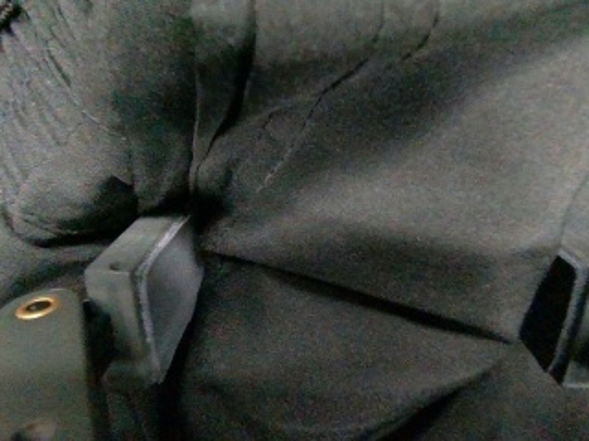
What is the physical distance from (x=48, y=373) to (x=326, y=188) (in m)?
0.055

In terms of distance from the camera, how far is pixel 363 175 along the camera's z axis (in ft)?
0.260

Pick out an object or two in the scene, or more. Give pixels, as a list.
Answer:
- black garment (387, 138)

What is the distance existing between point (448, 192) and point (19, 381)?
0.247 feet

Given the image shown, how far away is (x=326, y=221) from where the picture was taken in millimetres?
80

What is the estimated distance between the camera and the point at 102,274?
0.232ft

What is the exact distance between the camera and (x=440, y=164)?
0.077 m

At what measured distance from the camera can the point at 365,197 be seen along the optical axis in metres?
0.079

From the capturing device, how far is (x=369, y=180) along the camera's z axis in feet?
0.259

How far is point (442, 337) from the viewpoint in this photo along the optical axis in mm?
86

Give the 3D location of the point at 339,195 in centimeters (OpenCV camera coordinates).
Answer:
(0.9, -0.5, 8.0)

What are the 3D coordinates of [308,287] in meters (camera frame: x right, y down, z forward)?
(0.003, 0.015, 0.091)

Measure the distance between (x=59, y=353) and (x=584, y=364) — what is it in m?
0.091

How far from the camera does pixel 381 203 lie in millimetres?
78
